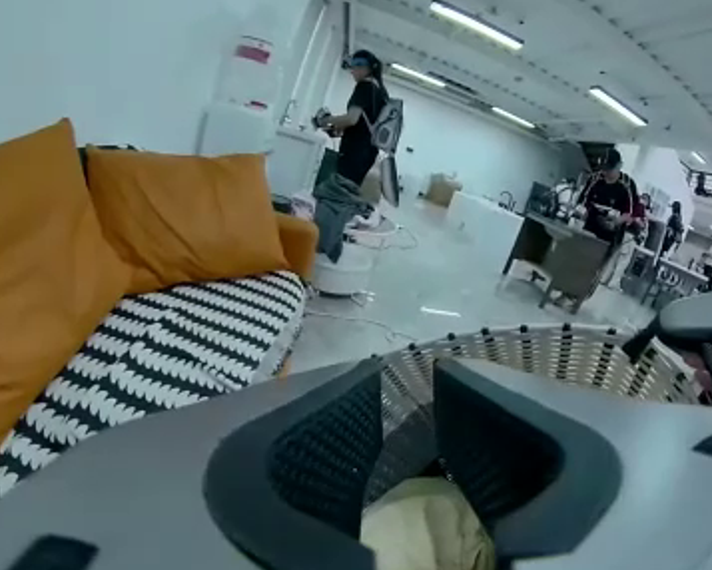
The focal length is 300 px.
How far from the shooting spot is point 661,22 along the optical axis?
112.4cm

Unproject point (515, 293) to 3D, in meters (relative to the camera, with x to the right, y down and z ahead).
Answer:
(1.407, 0.125, 2.468)

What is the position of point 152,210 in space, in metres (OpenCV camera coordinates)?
(-0.472, -0.150, 0.628)

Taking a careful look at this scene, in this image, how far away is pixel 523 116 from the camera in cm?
409.3

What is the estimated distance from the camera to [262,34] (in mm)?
1039

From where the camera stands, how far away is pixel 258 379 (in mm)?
585

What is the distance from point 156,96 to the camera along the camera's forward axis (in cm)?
80.1

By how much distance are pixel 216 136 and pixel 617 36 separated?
3.58 m

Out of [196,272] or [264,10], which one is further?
[264,10]

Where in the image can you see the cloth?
(425, 561)

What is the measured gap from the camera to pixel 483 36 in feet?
9.68

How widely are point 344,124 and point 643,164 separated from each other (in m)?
4.64

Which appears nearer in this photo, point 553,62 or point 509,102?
point 553,62

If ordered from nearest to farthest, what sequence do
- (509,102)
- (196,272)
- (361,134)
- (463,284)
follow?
(196,272) → (361,134) → (463,284) → (509,102)

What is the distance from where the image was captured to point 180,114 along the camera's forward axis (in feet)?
3.25

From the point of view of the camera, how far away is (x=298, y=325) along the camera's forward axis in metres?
0.82

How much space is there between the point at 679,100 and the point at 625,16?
69.51 inches

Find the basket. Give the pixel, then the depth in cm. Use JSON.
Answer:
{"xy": [575, 349], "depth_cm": 23.6}

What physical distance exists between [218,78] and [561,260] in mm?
2801
